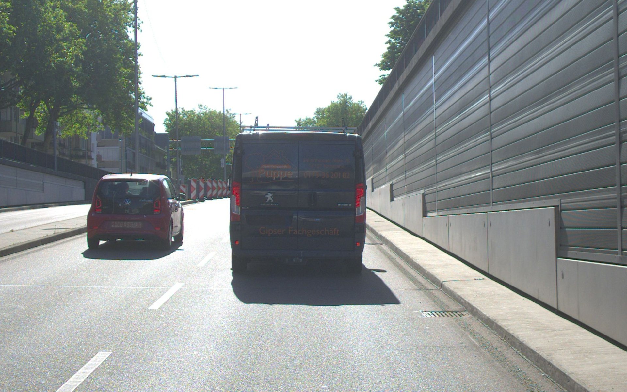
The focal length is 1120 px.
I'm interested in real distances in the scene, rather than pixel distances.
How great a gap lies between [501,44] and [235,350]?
6711 mm

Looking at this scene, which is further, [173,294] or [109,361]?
[173,294]

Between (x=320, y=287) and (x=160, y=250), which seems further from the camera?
(x=160, y=250)

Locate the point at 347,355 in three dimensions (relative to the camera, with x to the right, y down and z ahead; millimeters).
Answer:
(317, 1415, 9732)

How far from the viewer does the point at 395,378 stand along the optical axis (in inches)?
338

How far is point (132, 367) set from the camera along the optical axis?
8.98 meters

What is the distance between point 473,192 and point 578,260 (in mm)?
6999

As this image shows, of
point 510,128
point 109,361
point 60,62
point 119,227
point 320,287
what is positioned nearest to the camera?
point 109,361

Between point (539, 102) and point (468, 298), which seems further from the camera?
point (468, 298)

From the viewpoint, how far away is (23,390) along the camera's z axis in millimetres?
8085

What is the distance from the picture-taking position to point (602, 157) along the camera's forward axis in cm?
966

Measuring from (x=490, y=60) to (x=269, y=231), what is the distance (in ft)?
12.9

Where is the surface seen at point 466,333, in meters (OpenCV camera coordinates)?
(1.52, 1.38, 11.01)

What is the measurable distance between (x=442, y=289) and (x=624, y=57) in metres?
6.75

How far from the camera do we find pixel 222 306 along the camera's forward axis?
13.2m

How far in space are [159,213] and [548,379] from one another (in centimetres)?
1334

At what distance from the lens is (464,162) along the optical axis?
18.4m

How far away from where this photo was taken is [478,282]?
48.7 feet

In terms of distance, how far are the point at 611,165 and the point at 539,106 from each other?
3.06 m

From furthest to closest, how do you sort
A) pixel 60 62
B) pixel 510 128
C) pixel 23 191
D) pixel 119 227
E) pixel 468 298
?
pixel 60 62, pixel 23 191, pixel 119 227, pixel 510 128, pixel 468 298

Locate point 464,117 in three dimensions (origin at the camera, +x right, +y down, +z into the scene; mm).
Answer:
(2508, -1212, 18358)

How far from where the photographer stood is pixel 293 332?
11.0m

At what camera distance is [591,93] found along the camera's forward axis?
9.98 m
